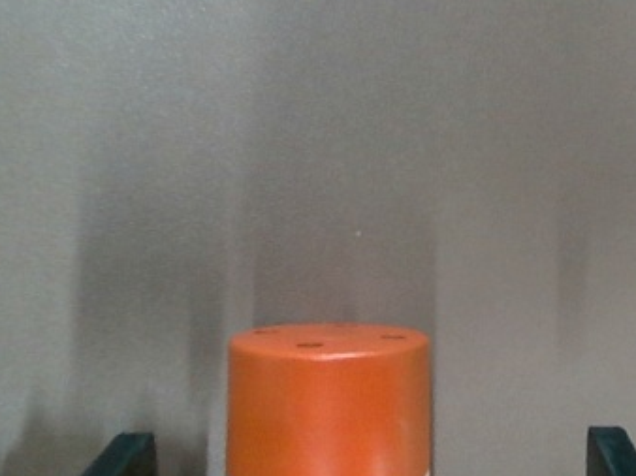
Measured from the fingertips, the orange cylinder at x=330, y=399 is 23mm away.
